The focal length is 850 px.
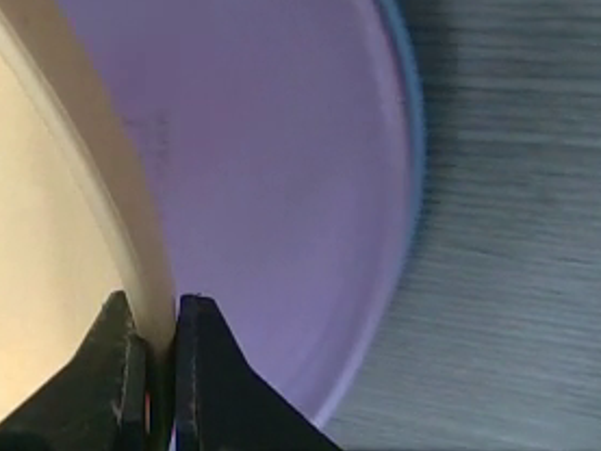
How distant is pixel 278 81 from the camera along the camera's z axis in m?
0.220

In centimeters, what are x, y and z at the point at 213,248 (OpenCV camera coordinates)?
(-2.5, 0.6, 24.1)

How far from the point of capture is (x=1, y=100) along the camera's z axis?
12.8 cm

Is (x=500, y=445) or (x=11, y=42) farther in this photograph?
(x=500, y=445)

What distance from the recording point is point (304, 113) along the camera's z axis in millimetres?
218

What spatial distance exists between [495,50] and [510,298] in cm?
6.5

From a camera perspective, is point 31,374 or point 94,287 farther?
point 31,374

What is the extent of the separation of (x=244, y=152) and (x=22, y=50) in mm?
136

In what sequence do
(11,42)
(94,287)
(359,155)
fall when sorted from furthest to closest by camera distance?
1. (359,155)
2. (94,287)
3. (11,42)

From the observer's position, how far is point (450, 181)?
0.766ft

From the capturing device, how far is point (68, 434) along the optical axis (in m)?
0.082

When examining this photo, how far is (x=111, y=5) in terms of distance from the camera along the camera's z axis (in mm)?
235

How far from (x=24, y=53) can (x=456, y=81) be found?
0.151 meters

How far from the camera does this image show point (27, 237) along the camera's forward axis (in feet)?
0.487

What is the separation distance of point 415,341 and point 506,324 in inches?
1.00

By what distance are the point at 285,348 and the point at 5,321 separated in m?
0.088

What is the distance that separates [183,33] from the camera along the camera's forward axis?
229 millimetres

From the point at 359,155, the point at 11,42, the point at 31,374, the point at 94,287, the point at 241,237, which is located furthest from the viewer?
the point at 241,237

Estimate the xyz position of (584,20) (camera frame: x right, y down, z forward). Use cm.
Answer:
(6.8, -5.0, 21.4)

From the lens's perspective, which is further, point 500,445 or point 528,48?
point 500,445

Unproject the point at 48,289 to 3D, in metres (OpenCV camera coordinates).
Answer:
(-0.047, 0.012, 0.154)

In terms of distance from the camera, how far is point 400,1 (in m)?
0.227

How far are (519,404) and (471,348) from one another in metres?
0.019
